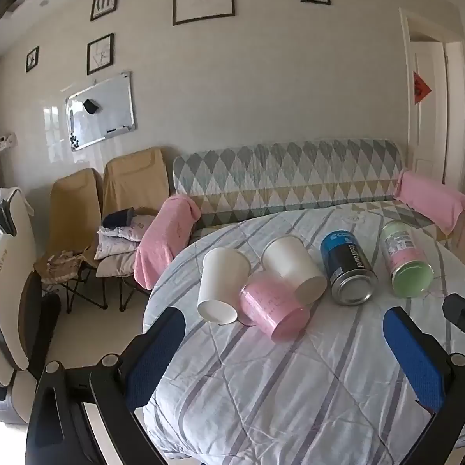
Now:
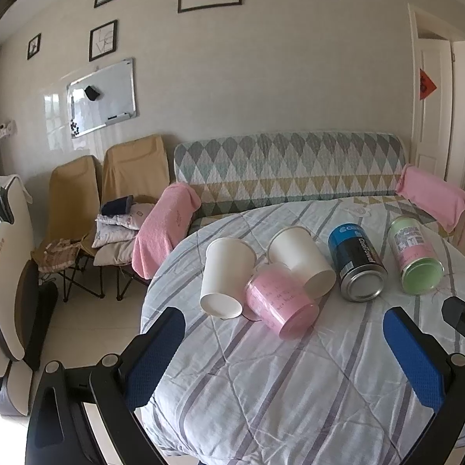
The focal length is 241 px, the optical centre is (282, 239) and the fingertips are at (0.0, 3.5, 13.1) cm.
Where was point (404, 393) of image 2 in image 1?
[393, 393]
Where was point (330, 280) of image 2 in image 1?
[321, 286]
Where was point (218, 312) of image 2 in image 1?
[215, 318]
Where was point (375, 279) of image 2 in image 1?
[364, 283]
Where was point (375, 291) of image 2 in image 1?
[365, 294]
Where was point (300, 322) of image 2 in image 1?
[290, 326]
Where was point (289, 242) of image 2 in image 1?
[282, 250]
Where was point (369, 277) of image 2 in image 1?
[358, 282]
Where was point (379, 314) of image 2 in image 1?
[370, 317]
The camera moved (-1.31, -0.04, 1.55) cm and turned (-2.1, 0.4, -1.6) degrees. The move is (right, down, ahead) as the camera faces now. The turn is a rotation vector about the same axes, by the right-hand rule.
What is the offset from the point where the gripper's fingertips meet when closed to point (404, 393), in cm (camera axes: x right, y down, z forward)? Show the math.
Same point in image 1: (393, 393)
Lens distortion: too large to triangulate
Estimated depth ≈ 17.7 cm
Right of the camera ≈ 11.9 cm
Down from the camera ≈ 15.1 cm
From the fingertips = (right, down, depth) - fingertips = (11.9, 15.1, 17.7) - (0.0, 3.5, 13.1) = (11.9, 11.6, 4.6) cm
Between the fingers? no
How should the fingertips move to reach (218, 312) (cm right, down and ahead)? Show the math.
Same point in image 1: (215, 318)
Lens distortion: small
Without the rotation = (215, 318) rotated by (2.1, -0.4, 1.6) degrees = (212, 307)
Shift in x = 212 - 218 = -6 px, too small to triangulate
Estimated depth ≈ 27.5 cm
Right of the camera ≈ -7.8 cm
Down from the camera ≈ 8.8 cm
From the fingertips = (right, down, depth) - fingertips = (-7.8, 8.8, 27.5) - (0.0, 3.5, 13.1) = (-7.8, 5.3, 14.4) cm
Between the fingers? no
